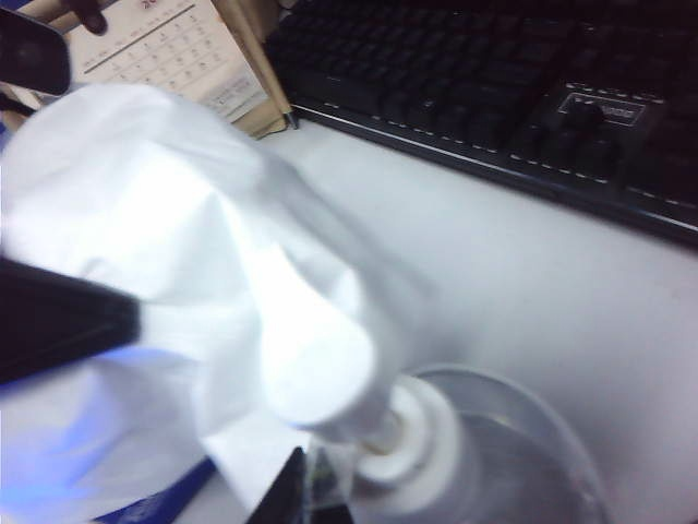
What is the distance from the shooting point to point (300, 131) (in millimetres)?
413

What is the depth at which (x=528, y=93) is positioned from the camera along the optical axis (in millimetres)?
284

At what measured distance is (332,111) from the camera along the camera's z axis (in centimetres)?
37.9

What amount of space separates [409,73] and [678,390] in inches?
9.61

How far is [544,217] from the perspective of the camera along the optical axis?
0.914 ft

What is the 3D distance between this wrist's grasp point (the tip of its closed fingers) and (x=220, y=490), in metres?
0.175

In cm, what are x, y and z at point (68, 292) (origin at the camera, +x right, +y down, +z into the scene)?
(-7.0, 0.8, 12.2)

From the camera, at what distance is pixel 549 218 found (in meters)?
0.277

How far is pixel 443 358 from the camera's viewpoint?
249mm

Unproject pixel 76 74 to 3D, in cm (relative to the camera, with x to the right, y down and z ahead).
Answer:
(-20.7, -13.8, 36.9)

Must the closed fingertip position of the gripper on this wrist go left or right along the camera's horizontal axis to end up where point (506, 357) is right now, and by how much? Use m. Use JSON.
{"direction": "right", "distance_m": 0.081}

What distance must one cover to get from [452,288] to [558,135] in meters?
0.097

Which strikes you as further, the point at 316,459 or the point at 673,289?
the point at 673,289

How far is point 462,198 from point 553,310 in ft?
0.311

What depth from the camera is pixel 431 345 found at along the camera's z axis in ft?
0.837

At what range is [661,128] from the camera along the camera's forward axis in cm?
23.5

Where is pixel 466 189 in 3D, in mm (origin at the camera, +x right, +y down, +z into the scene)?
(70, -45, 312)

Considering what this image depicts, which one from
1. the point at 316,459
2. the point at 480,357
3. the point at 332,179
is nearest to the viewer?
the point at 316,459

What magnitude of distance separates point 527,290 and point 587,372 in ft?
0.165

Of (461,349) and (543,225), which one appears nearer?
(461,349)

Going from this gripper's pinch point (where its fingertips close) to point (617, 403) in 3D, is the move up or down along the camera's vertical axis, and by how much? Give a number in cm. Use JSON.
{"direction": "down", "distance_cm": 2.3}

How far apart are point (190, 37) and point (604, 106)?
0.291m

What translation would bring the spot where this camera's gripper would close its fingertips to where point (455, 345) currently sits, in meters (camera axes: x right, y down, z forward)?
(0.059, 0.006, 0.155)

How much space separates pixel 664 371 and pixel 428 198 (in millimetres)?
162

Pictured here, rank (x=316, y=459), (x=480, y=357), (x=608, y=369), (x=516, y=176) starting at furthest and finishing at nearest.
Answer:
(x=516, y=176) > (x=480, y=357) > (x=608, y=369) > (x=316, y=459)

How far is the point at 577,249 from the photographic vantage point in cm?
26.0
